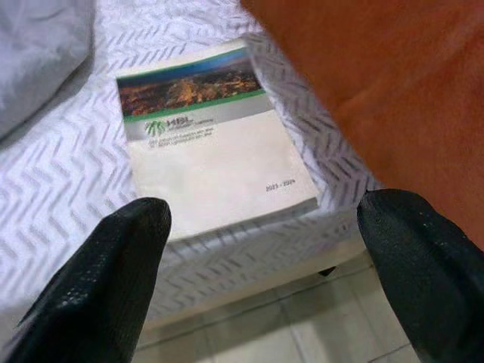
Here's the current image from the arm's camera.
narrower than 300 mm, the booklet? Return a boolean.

True

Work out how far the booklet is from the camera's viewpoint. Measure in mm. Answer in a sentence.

The booklet appears at a camera distance of 388 mm.

